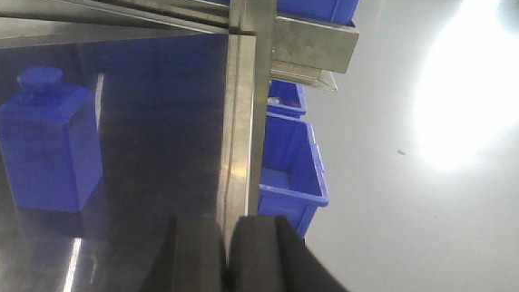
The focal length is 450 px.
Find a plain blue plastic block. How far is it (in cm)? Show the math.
Position in the image: (45, 129)
Edges: (38, 66), (56, 209)
Size in the image = √((56 - 38)² + (209 - 66)²) = 144 px
Physical size ≈ 9.4 cm
Depth = focal length × physical size / size in the image = 450 × 9.4 / 144 = 29.4 cm
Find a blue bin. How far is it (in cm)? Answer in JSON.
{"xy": [298, 159], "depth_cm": 130.1}
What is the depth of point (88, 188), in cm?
31.1
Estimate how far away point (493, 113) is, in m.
2.311
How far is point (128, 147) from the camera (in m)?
0.370
